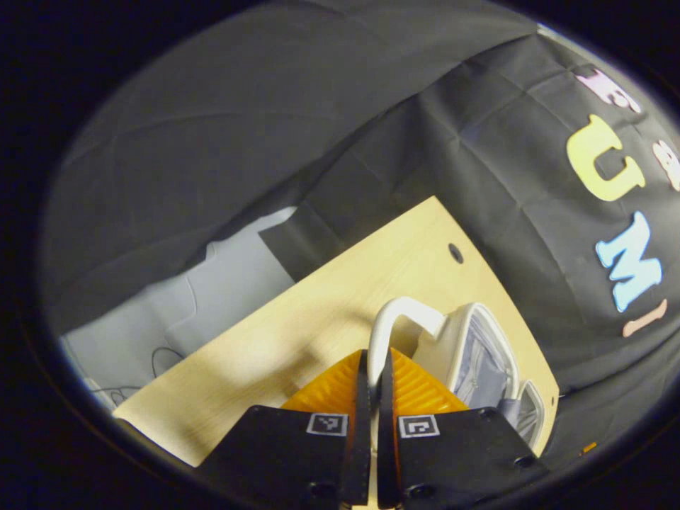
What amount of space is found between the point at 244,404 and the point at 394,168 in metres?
0.925

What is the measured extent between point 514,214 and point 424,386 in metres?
0.803

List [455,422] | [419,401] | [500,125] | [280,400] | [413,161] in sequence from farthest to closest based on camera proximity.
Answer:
[413,161] → [500,125] → [280,400] → [419,401] → [455,422]

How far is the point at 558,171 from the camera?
44.7 cm

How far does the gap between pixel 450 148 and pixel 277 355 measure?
2.819ft

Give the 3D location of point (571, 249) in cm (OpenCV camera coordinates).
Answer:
(81.8, -3.1, 49.2)

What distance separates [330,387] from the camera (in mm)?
94

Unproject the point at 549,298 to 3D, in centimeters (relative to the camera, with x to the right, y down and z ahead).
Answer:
(80.7, 19.4, 58.8)

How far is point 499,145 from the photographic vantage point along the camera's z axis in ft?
1.827

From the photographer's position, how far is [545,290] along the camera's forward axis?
595 mm

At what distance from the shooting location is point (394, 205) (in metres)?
0.887

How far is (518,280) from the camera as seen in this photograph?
0.659 metres

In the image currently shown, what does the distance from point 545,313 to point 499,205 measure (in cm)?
54.9

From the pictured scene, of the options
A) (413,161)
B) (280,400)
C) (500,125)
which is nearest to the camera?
(280,400)

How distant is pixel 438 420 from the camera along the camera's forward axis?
5.6 centimetres

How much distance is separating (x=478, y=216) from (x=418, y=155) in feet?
1.139

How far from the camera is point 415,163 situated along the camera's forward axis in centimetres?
77.1

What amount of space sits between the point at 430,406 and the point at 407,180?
2.879 feet

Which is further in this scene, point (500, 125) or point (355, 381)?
point (500, 125)

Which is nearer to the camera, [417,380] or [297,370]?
[417,380]

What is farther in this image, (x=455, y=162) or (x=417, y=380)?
(x=455, y=162)

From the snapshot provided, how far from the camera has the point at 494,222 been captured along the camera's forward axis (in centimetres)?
66.7

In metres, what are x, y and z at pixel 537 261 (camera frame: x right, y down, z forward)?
(0.713, 0.020, 0.593)
